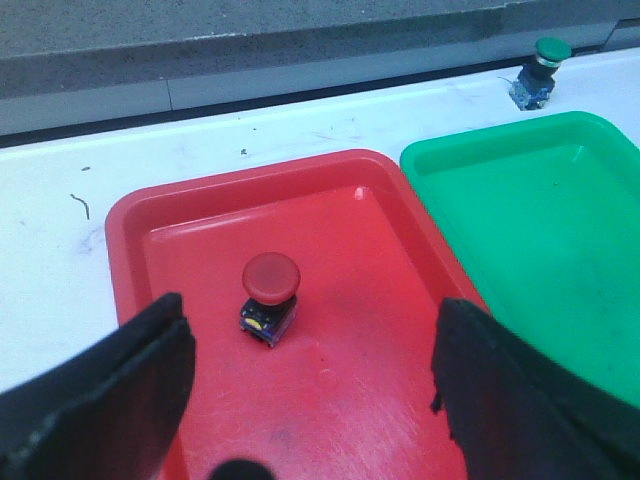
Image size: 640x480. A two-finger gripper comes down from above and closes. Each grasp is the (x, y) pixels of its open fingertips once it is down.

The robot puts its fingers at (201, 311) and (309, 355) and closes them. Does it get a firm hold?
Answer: No

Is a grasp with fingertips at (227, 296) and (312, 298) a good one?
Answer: Yes

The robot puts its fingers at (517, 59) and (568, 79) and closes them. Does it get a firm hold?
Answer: Yes

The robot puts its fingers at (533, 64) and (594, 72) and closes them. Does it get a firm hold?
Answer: No

